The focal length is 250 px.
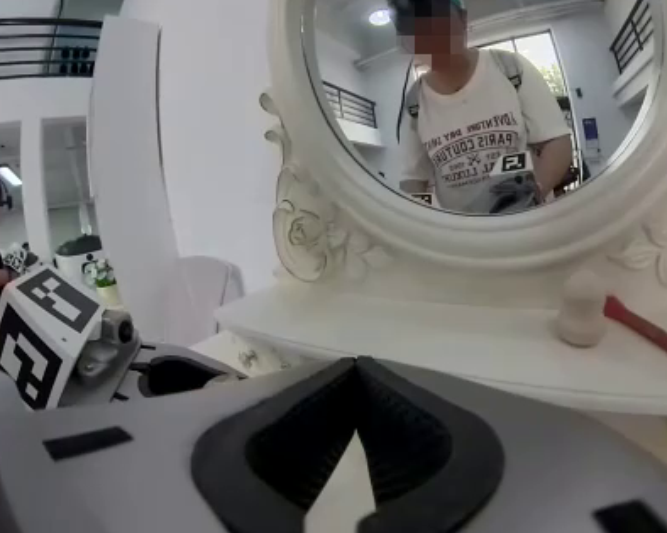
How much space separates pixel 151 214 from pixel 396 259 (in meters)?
0.998

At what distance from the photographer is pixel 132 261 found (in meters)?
0.844

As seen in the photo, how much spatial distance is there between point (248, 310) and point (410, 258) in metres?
0.251

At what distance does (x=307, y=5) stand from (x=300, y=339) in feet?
1.578

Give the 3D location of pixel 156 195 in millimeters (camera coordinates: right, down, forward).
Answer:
(-708, -262, 892)

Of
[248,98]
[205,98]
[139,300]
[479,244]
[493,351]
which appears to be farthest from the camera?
[139,300]

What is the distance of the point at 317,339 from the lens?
265 millimetres

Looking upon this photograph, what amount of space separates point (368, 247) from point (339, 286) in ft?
0.269

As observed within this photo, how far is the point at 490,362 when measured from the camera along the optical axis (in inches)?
6.78

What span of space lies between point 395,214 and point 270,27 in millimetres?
362

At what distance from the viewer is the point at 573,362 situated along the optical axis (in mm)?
137

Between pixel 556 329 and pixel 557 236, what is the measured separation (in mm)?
83

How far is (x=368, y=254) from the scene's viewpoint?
32.7 centimetres

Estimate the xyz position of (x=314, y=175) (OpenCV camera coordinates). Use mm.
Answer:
(-28, -123, 331)

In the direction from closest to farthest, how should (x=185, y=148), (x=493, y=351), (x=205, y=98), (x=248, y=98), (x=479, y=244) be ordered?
(x=493, y=351)
(x=479, y=244)
(x=248, y=98)
(x=205, y=98)
(x=185, y=148)

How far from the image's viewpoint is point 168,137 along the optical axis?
2.620ft

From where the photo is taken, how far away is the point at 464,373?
0.172 meters

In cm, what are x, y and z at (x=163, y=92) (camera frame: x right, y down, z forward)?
(-69.0, -65.7, 77.5)

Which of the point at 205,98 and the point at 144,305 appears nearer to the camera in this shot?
the point at 205,98

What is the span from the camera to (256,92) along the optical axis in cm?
40.9

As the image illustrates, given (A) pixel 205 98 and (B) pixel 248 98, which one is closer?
(B) pixel 248 98

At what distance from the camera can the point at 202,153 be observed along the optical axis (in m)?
0.627

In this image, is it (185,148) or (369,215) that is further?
(185,148)
